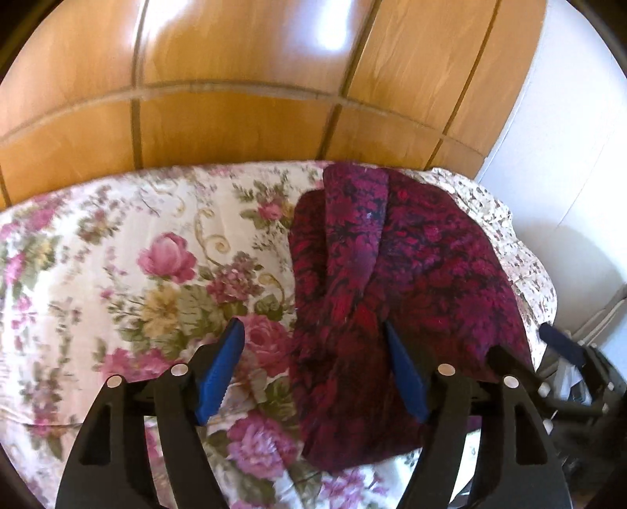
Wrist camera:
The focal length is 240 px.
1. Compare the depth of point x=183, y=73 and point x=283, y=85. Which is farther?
Point x=283, y=85.
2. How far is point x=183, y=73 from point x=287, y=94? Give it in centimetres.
19.7 centimetres.
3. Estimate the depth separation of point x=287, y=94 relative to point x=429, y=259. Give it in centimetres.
21.6 centimetres.
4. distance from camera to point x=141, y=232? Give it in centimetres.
22.4 centimetres.
